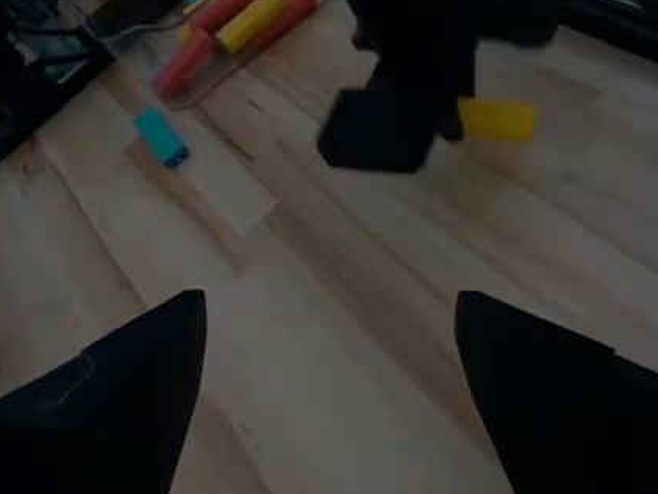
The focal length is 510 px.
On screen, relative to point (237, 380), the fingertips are higher.
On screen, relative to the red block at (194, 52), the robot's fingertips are lower.
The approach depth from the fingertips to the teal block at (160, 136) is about 37.6 centimeters.
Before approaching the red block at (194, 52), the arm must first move 10.3 centimeters left and 3.8 centimeters up.
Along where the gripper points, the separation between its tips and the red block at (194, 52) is 43.5 centimeters.
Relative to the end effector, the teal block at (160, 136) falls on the left.
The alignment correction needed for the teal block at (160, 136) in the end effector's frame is 12.9 centimeters left and 3.4 centimeters down.
